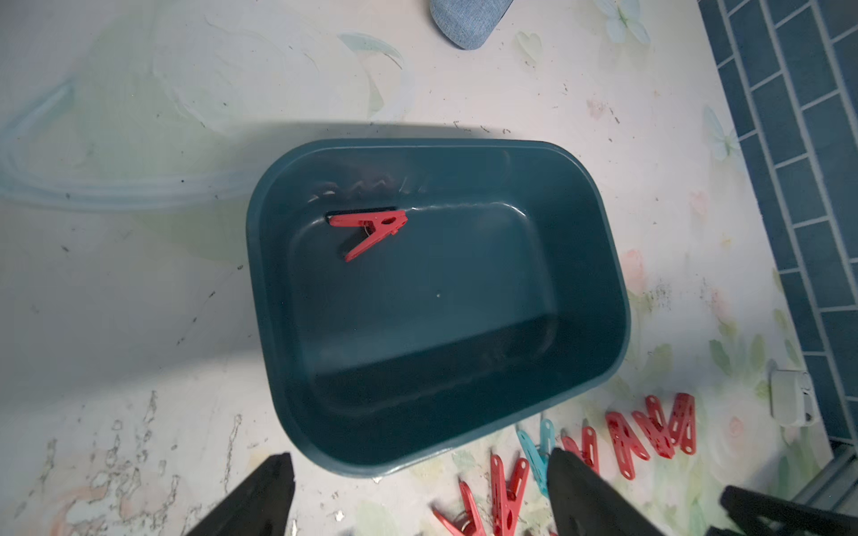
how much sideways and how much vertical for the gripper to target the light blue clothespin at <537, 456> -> 9.5 centimetres right / 13.6 centimetres down.
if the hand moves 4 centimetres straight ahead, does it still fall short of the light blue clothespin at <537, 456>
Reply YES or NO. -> YES.
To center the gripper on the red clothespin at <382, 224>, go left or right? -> Left.
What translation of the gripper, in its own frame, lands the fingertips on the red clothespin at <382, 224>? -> 2.7 centimetres left / 2.6 centimetres up / 15.4 centimetres forward.
